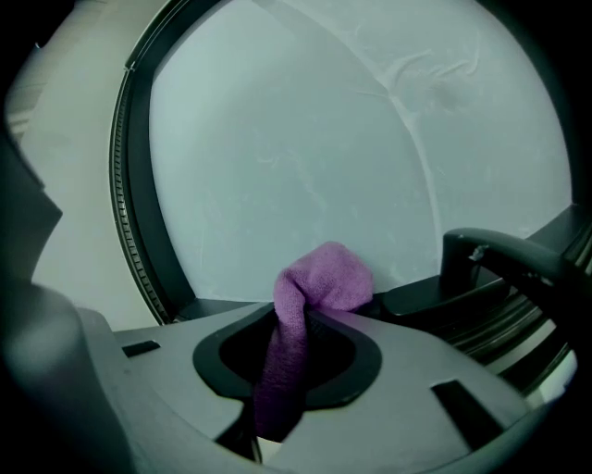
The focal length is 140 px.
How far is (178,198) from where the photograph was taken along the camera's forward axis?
7.25 inches

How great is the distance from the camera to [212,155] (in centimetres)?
14.2

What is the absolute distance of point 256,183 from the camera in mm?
133

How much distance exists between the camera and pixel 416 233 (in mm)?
96

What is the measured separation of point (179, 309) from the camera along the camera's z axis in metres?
0.209

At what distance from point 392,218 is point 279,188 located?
0.102 m

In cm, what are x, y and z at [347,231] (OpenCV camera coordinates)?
(4.4, -0.3, 11.6)

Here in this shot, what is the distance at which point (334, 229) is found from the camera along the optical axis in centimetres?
12.0

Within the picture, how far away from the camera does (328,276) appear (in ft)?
0.341

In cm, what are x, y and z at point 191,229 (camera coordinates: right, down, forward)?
(-16.4, -1.0, 18.9)

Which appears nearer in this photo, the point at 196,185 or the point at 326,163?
the point at 326,163

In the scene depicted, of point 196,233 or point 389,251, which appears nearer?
point 389,251

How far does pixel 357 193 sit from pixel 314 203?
1.44 inches

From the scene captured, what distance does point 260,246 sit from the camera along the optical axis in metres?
0.152

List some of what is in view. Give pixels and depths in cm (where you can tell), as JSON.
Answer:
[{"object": "cloth", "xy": [324, 279], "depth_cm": 10.3}, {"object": "black window handle", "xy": [504, 264]}]

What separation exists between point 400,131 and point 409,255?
0.336 ft

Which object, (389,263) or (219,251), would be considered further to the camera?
(219,251)

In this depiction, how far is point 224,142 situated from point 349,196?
0.148 meters
